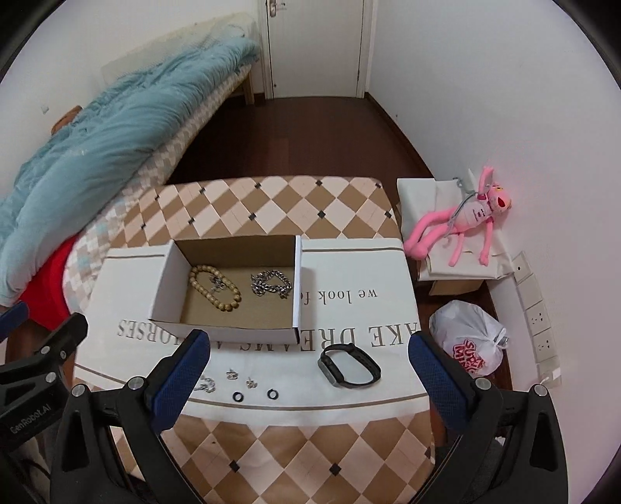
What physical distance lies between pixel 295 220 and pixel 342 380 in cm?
26.6

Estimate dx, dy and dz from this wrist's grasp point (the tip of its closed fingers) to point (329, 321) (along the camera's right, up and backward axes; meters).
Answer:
(0.026, -0.040, -0.178)

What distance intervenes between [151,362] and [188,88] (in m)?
0.882

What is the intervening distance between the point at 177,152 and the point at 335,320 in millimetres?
702

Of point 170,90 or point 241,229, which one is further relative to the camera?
point 170,90

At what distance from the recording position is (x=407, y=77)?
1.035m

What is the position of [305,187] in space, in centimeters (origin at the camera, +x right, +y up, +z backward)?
(-0.6, 14.8, -44.7)

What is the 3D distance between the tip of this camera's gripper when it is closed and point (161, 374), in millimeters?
82

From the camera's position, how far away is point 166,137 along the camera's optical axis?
21.46 inches

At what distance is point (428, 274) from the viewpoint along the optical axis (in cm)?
63.0

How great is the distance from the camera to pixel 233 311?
0.313 meters

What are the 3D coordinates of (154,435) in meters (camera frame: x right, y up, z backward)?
(-0.042, -0.047, -0.042)

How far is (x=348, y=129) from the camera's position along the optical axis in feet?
4.809

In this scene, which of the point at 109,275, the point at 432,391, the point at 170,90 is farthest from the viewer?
the point at 170,90

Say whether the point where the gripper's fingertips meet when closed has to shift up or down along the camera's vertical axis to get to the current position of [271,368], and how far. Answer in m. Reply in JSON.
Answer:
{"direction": "down", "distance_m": 0.093}

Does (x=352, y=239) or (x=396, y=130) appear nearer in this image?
(x=352, y=239)

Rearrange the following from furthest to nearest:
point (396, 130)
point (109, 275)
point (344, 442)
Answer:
point (396, 130) → point (109, 275) → point (344, 442)

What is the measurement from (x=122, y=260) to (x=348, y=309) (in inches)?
16.59

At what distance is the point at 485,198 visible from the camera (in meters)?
0.606

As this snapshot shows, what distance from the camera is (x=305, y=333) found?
0.299 metres

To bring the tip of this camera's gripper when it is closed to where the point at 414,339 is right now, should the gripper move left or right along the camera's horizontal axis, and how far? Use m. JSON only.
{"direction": "right", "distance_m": 0.047}

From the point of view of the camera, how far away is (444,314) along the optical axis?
679mm

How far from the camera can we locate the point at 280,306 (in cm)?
31.8

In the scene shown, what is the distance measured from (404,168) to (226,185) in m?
1.135

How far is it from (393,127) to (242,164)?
3.544 feet

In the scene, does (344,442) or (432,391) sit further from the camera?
(344,442)

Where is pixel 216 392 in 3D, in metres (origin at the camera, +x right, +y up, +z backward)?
(-0.116, -0.162, -0.254)
